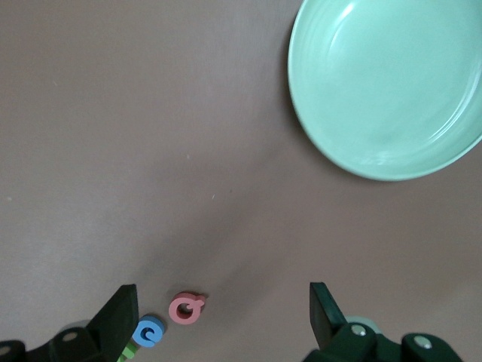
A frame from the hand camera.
- In the left-right direction, how far is the pale green plate at pixel (x=387, y=83) from the fingers?
Options: right by 14.5 cm | left by 14.5 cm
- right by 14.5 cm
- if the hand moves 5 cm straight ahead, does it still fall short of the pale green plate at pixel (x=387, y=83)
Options: Yes | No
- Yes
- In the wrist camera image, does the gripper need to move up or down to point straight at the pale green plate at pixel (x=387, y=83)?
Options: up | down
- up
